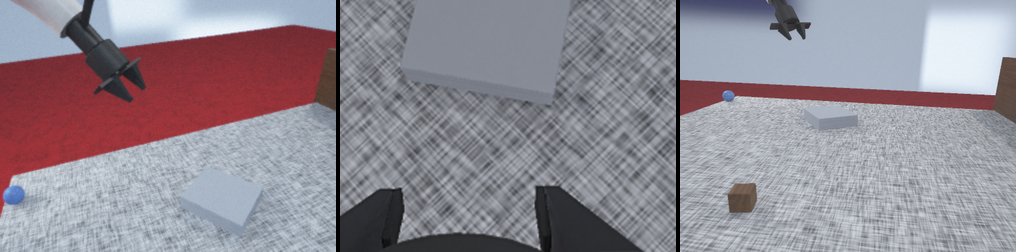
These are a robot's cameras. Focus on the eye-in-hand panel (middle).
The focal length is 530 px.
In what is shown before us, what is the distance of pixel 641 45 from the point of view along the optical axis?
0.398 m

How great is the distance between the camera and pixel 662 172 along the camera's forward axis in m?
0.375

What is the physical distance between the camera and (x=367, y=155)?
15.29 inches

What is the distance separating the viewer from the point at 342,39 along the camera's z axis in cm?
41.1

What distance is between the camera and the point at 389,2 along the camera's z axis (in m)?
0.417

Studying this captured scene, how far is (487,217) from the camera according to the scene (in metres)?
0.374

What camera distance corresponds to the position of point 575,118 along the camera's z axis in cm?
38.7
